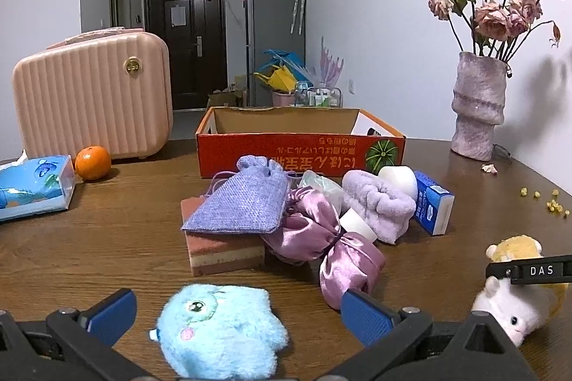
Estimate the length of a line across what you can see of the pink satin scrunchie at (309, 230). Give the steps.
Physical size ≈ 9.7 cm
Edges: (285, 211), (368, 293)
Apparent size = √((368 − 285)² + (293 − 211)²) = 117 px
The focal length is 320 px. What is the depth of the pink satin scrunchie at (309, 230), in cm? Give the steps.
Depth = focal length × physical size ÷ apparent size = 320 × 9.7 ÷ 117 = 26.5 cm
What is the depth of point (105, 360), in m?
0.067
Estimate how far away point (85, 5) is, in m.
2.149
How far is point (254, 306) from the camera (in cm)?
21.6
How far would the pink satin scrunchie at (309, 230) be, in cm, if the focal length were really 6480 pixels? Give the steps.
Depth = focal length × physical size ÷ apparent size = 6480 × 9.7 ÷ 117 = 537.2 cm
